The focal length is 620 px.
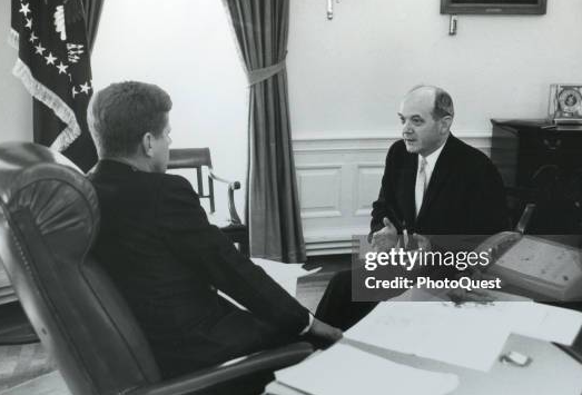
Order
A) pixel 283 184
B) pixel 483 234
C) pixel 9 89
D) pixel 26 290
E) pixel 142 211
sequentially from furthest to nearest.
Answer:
pixel 283 184, pixel 9 89, pixel 483 234, pixel 142 211, pixel 26 290

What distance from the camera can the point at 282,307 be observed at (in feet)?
4.90

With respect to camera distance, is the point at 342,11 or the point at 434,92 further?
the point at 342,11

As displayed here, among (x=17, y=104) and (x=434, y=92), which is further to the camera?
(x=17, y=104)

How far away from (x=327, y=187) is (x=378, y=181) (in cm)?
36

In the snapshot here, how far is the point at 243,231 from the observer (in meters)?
3.23

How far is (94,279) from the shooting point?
1198 mm

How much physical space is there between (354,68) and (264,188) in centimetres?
101

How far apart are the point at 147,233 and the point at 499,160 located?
3.23 metres

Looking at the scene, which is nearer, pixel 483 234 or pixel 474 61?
pixel 483 234

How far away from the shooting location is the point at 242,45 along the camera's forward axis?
378 centimetres

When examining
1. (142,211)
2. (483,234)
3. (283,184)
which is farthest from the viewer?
(283,184)

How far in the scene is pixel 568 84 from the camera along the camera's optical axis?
4290 millimetres

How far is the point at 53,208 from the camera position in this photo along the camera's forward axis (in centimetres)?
110

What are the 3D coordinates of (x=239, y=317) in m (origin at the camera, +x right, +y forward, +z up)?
(-0.13, 1.56, -0.30)

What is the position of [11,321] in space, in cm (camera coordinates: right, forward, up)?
(-139, 308, -61)

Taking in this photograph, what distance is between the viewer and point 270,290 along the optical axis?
1.49 m

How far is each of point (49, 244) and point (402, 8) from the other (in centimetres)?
345

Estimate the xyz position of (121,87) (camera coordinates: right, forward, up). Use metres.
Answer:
(-0.41, 1.51, 0.27)

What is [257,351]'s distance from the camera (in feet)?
5.05

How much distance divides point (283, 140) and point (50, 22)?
151 centimetres

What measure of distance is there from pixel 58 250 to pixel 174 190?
0.35m

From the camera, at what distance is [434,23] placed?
4.11m
